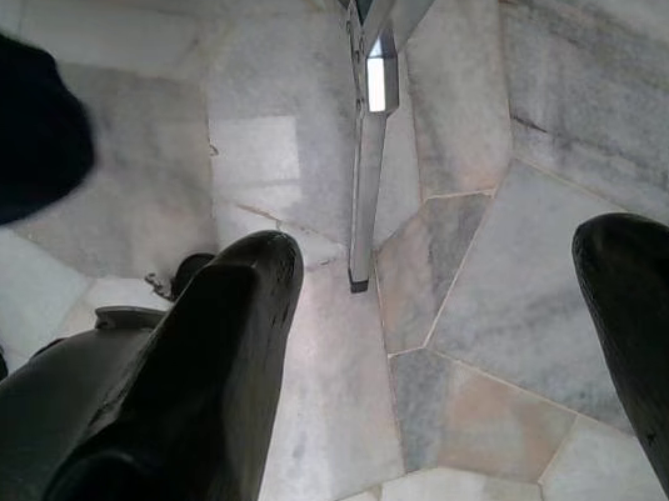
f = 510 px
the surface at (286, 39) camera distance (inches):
24.3
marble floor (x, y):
(520, 228)
